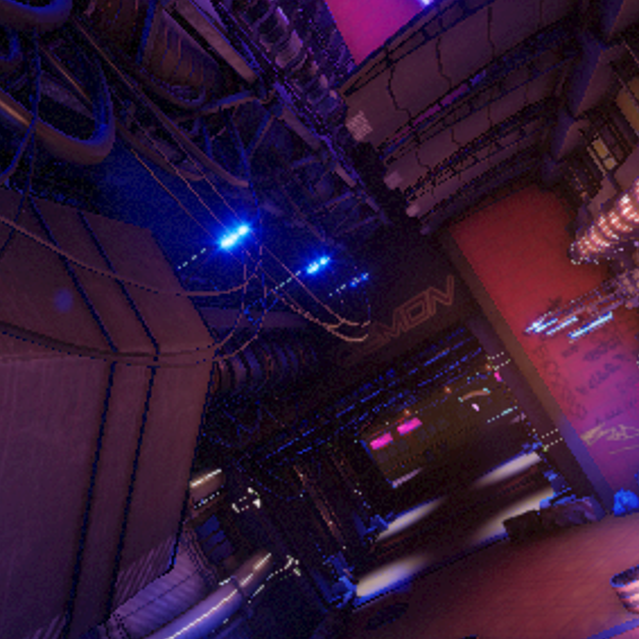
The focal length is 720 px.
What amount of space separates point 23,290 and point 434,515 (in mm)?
39464

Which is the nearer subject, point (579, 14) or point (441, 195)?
point (579, 14)

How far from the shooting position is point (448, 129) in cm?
1750

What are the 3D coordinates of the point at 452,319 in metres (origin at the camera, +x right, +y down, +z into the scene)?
(5.31, 0.24, 31.71)

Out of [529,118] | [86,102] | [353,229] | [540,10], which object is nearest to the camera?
[86,102]

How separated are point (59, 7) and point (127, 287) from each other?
573cm

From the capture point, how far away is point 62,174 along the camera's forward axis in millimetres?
27029

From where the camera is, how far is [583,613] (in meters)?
21.1

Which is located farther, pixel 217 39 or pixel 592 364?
pixel 592 364

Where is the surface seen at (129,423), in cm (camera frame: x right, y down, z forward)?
(-305, 167, 1108)

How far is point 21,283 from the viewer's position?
8897mm

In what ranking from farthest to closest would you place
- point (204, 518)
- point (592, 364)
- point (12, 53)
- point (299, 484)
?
point (299, 484)
point (204, 518)
point (592, 364)
point (12, 53)

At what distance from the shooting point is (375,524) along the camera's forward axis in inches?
1914

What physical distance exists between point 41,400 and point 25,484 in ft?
3.59

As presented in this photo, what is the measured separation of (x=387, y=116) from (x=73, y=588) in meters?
9.84

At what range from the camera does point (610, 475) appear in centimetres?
2871

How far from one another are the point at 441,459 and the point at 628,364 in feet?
132

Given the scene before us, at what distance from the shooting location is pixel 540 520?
30970mm

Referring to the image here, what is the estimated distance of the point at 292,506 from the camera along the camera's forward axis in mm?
36764

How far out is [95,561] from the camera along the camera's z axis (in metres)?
10.9

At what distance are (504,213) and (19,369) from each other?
24459 millimetres

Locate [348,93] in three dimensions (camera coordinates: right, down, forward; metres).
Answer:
(0.33, -3.31, 11.69)

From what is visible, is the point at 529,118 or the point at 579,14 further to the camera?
the point at 529,118
